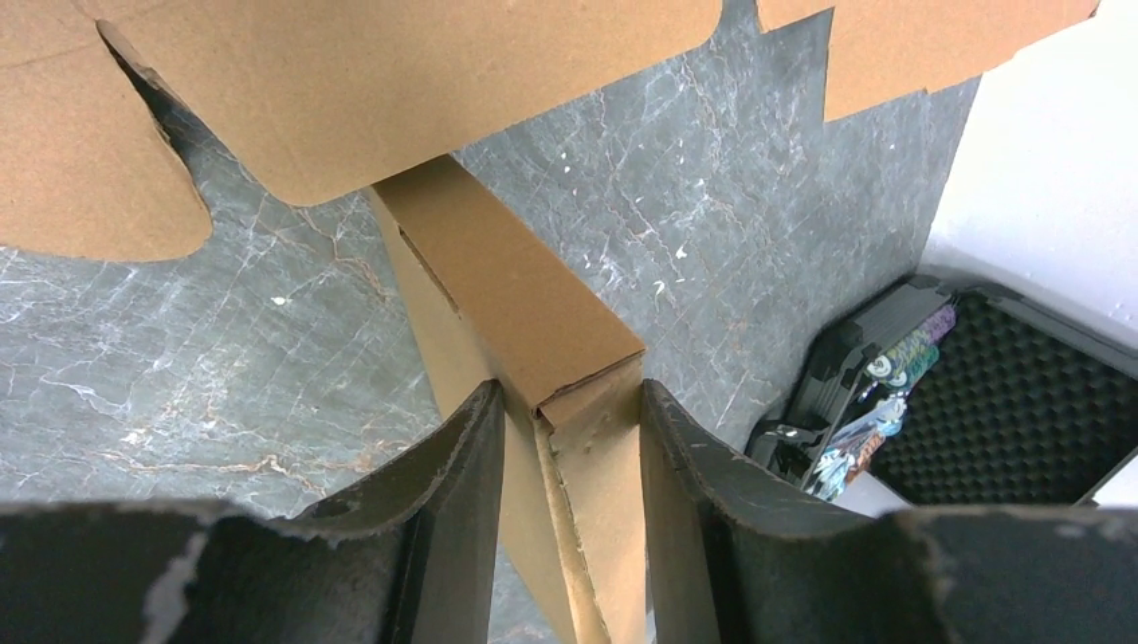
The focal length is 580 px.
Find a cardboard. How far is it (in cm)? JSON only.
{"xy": [511, 322], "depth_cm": 13.8}
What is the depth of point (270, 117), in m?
0.152
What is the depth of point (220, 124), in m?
0.148
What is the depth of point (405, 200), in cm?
17.3
